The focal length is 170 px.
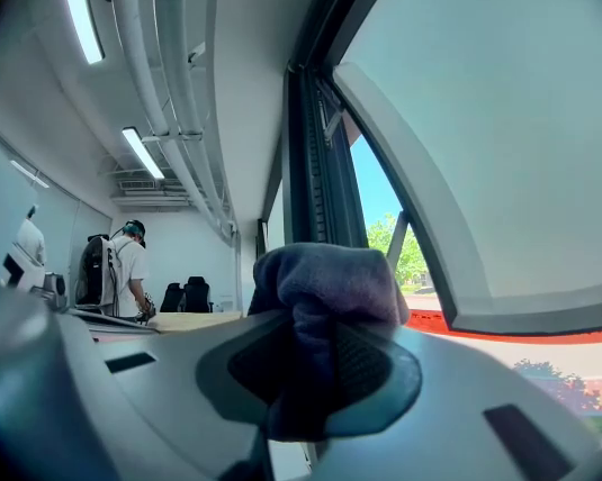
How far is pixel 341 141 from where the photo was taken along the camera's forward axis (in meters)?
0.357

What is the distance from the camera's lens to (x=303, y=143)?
31.7 centimetres

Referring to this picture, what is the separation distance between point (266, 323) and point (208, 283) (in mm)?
3945

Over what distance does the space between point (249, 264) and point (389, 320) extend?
9.493 ft

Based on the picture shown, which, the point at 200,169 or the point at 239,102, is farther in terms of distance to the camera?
the point at 200,169

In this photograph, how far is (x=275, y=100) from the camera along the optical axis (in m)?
0.564

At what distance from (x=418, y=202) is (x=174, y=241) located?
4.351m

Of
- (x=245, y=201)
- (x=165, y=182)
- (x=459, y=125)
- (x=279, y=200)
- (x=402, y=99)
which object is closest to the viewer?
(x=459, y=125)

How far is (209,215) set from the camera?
7.947 feet

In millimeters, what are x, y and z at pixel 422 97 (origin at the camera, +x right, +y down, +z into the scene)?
(240, -285, 220)

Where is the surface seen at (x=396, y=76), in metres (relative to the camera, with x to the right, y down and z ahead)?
(0.207, -0.362, 0.243)

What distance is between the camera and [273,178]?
112.0 centimetres

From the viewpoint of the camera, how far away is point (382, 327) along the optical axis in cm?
7.8

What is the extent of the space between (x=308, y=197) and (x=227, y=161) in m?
0.886

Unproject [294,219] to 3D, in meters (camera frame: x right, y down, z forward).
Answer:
(-0.012, -0.035, 0.287)

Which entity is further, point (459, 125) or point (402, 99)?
point (402, 99)

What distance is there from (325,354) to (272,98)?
2.625 feet

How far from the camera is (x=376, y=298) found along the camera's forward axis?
0.087 metres

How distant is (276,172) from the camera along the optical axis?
1.049 metres

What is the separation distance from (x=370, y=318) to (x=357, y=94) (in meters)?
0.511

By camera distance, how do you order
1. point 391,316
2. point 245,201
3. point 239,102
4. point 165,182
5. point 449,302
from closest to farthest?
point 391,316, point 449,302, point 239,102, point 245,201, point 165,182

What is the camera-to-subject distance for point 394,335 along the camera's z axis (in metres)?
0.068

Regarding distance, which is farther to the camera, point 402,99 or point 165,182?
point 165,182
